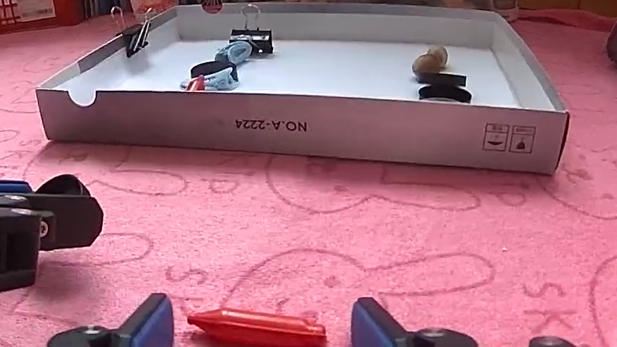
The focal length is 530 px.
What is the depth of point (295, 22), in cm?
46.2
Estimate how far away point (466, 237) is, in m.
0.209
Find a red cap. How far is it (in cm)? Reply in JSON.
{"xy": [258, 329], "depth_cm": 16.3}
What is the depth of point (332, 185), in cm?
25.0
